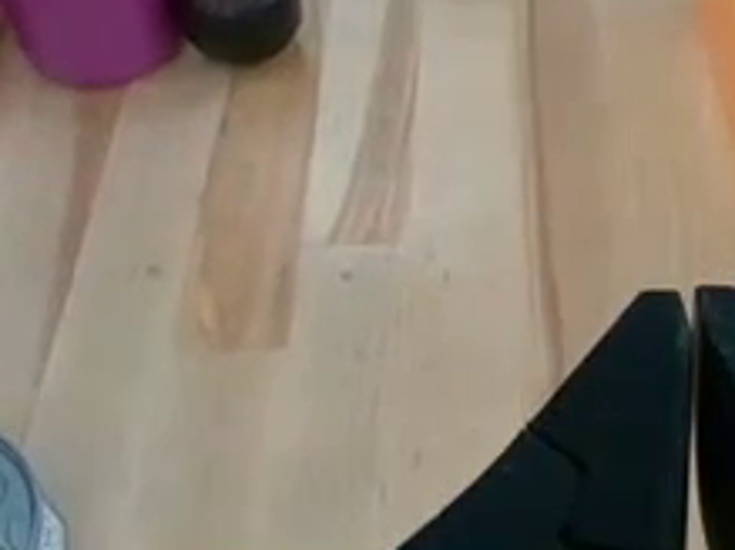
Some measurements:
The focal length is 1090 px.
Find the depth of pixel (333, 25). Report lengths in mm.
536 millimeters
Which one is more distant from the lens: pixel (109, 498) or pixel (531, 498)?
pixel (109, 498)
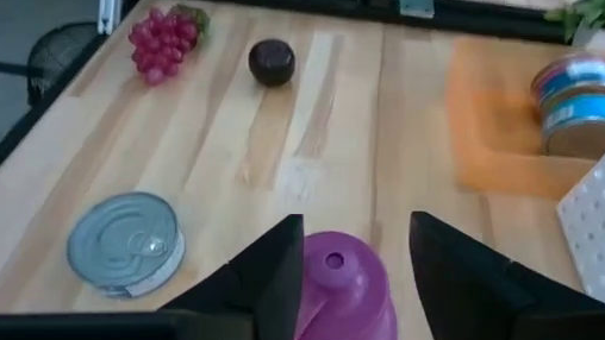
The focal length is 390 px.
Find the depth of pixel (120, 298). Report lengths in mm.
322 millimeters
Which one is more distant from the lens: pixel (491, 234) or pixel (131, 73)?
pixel (131, 73)
